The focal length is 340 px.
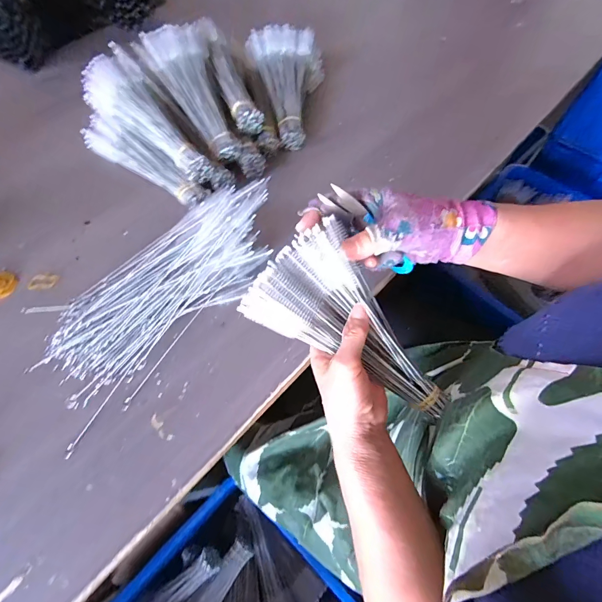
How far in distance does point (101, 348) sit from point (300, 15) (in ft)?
3.005

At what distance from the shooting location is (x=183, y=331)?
40.6cm

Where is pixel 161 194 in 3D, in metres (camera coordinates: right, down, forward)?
(-0.205, -0.157, 0.498)

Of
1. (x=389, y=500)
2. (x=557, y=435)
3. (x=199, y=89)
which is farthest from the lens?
(x=199, y=89)

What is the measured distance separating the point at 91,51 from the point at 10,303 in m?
0.569

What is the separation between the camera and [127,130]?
0.494m

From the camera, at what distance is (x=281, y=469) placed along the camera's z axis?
50.5 centimetres

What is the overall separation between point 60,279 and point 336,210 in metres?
0.372

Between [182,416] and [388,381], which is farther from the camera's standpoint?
[182,416]

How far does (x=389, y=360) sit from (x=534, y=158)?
839 millimetres

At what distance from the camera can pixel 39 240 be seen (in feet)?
1.551

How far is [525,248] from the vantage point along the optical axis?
0.306 meters

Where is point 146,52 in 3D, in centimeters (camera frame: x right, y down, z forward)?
(-23.3, -37.4, 51.1)

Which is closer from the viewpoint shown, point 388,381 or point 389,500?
point 389,500

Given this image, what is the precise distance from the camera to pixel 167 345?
398 millimetres

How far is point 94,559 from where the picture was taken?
30.9 centimetres

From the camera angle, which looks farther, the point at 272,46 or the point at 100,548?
the point at 272,46

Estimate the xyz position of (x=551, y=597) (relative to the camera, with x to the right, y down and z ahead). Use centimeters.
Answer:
(12.1, 14.4, 16.4)

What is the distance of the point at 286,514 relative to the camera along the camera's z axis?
48.0 centimetres

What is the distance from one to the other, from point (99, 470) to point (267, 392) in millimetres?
184

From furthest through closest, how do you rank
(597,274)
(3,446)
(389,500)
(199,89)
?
(199,89)
(3,446)
(597,274)
(389,500)

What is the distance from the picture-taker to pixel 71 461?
1.131ft

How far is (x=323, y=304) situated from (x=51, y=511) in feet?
1.079
